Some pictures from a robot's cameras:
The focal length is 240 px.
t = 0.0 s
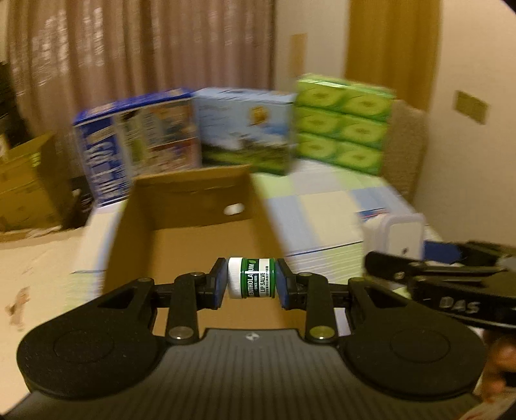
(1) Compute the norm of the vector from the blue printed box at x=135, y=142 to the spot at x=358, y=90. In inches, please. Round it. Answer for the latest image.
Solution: 22 inches
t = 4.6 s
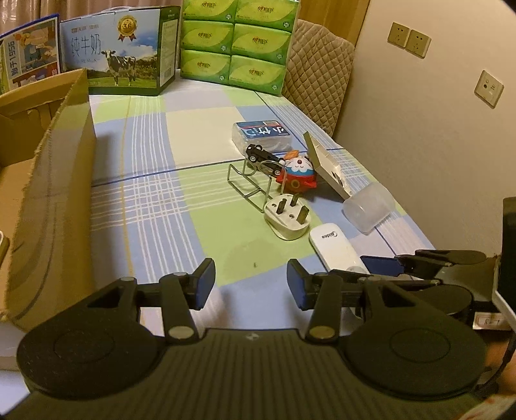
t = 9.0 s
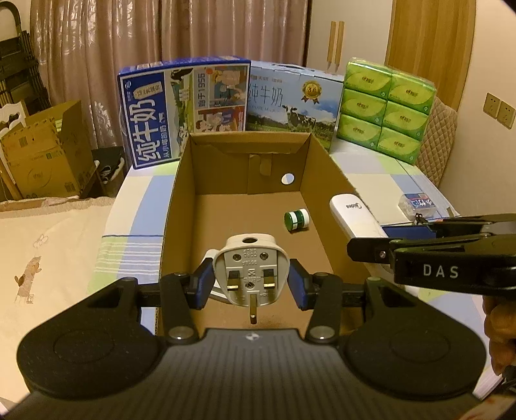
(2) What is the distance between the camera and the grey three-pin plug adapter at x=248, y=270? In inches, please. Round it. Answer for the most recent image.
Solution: 5 inches
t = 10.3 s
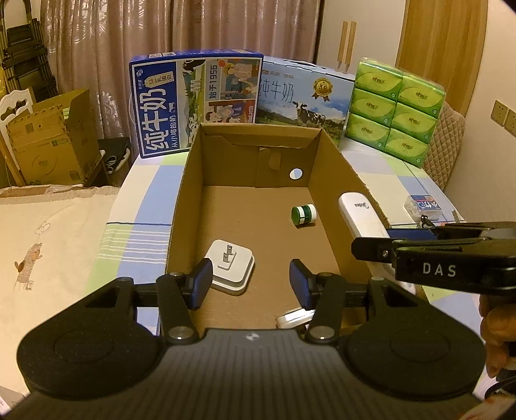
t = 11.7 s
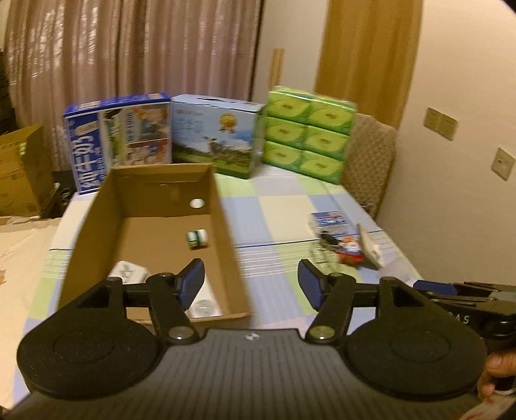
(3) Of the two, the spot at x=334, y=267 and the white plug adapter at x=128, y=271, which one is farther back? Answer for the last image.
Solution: The spot at x=334, y=267
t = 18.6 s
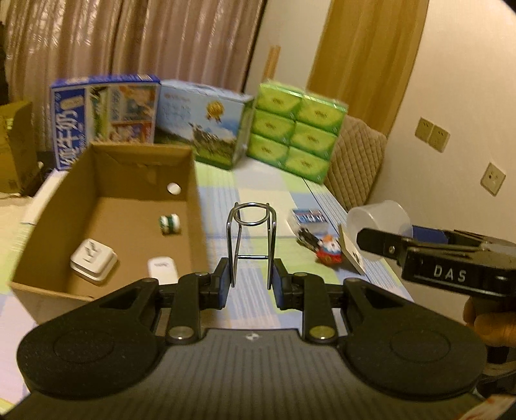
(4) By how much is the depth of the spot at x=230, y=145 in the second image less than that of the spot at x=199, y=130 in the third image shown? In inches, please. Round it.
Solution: 6 inches
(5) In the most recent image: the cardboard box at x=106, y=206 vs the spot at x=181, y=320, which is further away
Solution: The cardboard box at x=106, y=206
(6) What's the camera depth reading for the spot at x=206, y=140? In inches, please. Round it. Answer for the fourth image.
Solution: 15 inches
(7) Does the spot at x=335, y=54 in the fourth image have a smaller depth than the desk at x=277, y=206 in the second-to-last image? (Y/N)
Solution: N
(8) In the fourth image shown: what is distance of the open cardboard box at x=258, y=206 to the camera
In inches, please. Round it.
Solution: 17 inches
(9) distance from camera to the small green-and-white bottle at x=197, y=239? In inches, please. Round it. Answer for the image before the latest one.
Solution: 17 inches
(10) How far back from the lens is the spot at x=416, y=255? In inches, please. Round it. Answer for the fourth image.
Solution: 4 inches
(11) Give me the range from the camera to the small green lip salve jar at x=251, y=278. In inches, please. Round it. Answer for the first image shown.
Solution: 5 inches
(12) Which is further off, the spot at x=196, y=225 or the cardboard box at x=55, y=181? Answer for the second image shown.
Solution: The spot at x=196, y=225
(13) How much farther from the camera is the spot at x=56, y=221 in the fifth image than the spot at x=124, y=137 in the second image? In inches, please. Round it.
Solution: 17 inches
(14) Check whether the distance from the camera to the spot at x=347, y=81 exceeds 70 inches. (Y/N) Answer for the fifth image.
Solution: N
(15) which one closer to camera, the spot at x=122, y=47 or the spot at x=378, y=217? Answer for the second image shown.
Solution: The spot at x=378, y=217
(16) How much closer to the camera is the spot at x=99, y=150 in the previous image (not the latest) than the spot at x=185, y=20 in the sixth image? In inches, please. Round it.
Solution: 24 inches
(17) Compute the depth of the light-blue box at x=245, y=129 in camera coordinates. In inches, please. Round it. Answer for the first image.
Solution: 23 inches
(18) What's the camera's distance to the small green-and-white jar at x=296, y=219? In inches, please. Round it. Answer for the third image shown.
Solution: 15 inches
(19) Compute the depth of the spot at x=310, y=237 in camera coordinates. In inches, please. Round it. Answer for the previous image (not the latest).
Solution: 21 inches
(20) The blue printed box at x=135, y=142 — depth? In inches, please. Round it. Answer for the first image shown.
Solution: 19 inches
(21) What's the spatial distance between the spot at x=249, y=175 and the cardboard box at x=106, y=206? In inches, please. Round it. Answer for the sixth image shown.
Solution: 16 inches
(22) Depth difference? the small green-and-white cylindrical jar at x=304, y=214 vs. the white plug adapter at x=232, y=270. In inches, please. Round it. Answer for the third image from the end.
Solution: 4 inches
